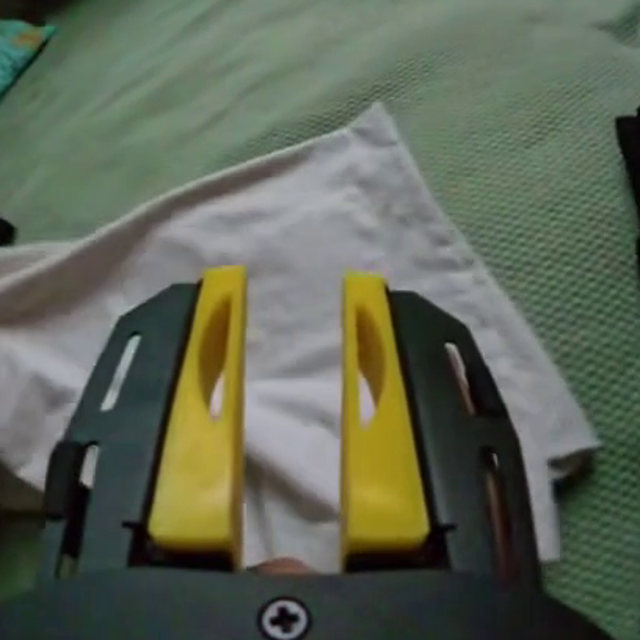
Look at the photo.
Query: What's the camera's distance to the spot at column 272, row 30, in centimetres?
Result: 59.0cm.
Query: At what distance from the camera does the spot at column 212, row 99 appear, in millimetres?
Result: 543mm.
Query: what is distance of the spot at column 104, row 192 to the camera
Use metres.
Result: 0.534m.
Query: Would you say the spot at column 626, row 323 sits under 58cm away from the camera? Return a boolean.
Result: True
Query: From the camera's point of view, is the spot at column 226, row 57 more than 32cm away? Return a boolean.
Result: True
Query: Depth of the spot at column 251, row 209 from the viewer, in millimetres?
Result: 430mm.
